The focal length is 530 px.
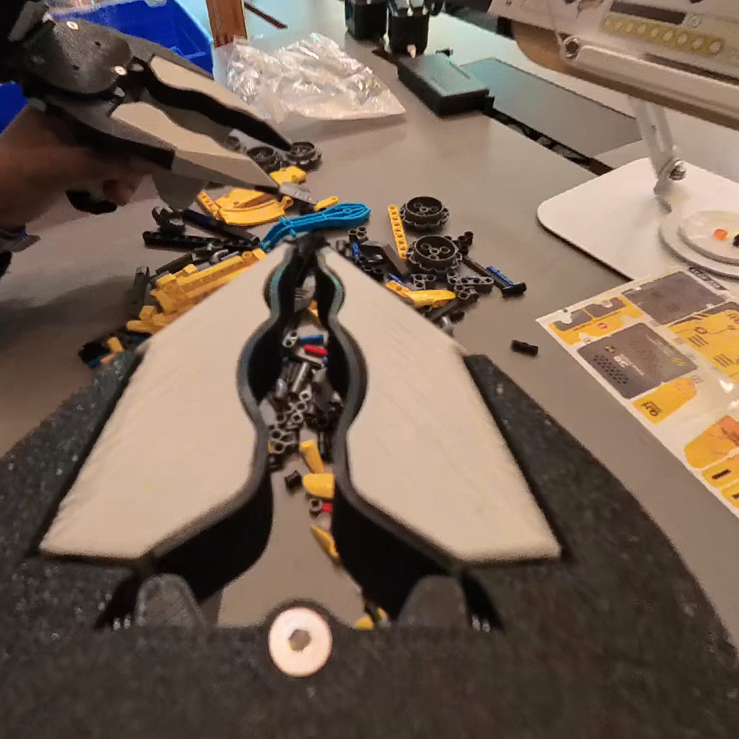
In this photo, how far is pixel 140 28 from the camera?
57.5cm

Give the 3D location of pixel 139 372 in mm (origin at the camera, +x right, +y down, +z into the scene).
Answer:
(-40, 0, 88)

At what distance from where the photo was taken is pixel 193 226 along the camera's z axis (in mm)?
435

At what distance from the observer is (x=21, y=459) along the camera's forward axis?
0.073 metres

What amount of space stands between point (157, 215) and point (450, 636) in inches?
16.92

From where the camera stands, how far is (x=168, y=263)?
0.397 metres

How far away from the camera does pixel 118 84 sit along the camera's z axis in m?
0.283

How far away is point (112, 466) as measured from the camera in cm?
7.3

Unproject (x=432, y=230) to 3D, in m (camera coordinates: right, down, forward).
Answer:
(0.049, -0.117, 0.428)

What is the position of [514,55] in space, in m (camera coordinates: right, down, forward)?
(0.188, -0.417, 0.671)

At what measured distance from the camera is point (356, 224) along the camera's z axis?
1.420ft

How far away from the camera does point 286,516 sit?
277 mm

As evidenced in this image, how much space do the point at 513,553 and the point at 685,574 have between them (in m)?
0.019

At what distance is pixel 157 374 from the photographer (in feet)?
0.289
